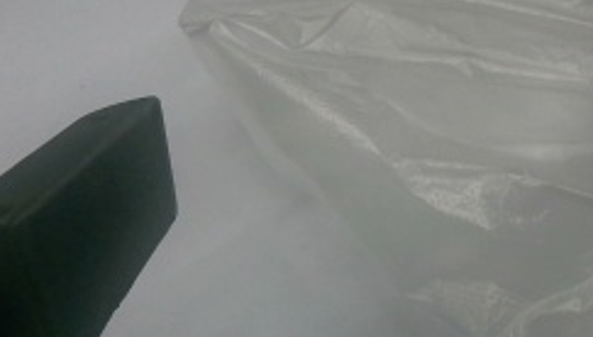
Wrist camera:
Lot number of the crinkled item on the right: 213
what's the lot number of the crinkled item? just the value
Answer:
213
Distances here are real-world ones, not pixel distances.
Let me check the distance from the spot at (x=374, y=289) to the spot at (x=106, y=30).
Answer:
19.2 centimeters
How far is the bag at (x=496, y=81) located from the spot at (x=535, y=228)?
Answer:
4.0 centimeters
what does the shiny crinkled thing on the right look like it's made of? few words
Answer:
Thin translucent plastic film
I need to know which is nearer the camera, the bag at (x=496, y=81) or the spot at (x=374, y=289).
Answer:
the bag at (x=496, y=81)
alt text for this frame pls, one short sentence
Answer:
A dark gripper finger beside a crumpled, translucent sheet or bag on a pale surface.
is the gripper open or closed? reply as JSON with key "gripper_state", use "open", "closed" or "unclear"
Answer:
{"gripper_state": "unclear"}
